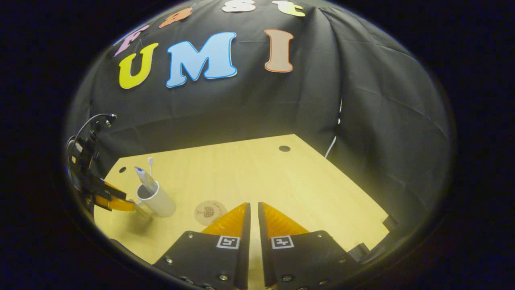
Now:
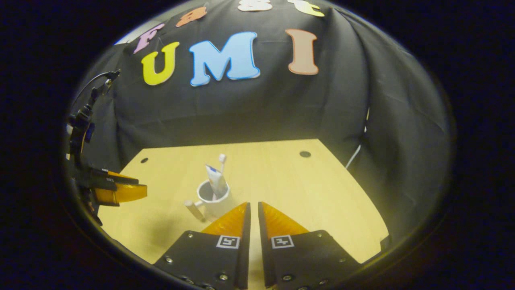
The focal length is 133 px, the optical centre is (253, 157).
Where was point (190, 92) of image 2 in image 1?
[165, 94]
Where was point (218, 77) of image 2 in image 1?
[194, 77]
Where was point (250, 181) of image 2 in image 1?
[236, 179]
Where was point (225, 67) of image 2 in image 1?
[203, 67]
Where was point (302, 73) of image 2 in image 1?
[278, 71]
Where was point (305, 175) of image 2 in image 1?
[289, 167]
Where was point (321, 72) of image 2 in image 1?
[295, 69]
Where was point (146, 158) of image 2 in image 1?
[124, 167]
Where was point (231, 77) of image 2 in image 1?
[208, 77]
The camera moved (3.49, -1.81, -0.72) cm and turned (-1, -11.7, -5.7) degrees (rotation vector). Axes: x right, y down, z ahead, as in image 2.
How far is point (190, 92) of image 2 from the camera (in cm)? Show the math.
In image 1: (165, 94)
Lens distortion: too large to triangulate
Estimated depth: about 52.0 cm
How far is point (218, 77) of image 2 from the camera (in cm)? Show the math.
In image 1: (194, 77)
Lens distortion: too large to triangulate
Estimated depth: about 47.5 cm
